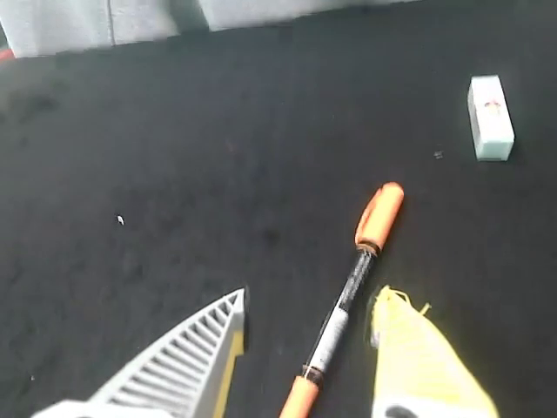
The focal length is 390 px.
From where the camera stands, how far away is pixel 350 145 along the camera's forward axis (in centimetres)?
25.7

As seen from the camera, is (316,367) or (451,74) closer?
(316,367)

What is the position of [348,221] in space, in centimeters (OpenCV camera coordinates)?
(4.5, 1.0, 22.5)

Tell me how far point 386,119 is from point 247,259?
0.13 meters

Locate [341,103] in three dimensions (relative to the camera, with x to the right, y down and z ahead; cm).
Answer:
(5.2, -7.1, 28.1)

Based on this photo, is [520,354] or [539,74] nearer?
[520,354]

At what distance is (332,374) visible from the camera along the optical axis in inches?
7.04

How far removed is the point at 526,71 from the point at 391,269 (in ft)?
0.56

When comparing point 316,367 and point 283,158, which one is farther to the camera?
point 283,158

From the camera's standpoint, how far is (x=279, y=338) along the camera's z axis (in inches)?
7.53

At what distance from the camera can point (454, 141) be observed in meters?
0.24

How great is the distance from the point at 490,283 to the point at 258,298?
4.41 inches

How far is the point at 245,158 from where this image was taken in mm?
269

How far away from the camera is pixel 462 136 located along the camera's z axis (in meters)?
0.24

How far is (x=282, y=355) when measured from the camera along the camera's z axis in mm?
186

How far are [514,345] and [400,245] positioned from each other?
66 millimetres

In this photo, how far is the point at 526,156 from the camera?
223mm
